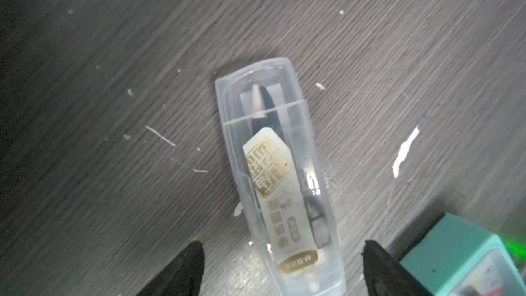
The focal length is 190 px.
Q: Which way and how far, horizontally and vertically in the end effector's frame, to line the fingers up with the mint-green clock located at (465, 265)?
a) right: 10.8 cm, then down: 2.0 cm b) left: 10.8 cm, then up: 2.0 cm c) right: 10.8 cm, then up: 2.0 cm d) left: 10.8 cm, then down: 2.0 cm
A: a
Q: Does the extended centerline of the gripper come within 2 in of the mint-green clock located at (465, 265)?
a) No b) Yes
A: a
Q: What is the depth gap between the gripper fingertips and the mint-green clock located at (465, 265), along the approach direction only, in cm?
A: 0.8 cm.
